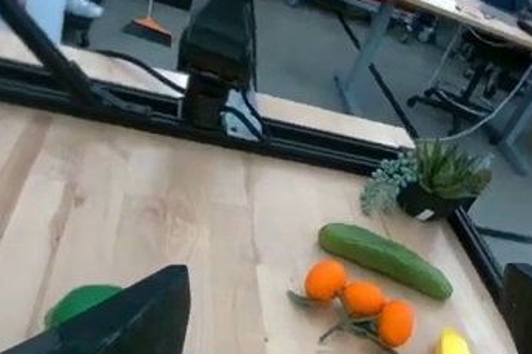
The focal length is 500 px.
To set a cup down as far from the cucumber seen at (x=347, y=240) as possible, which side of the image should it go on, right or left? left
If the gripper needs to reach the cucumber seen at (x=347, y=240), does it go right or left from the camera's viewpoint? right
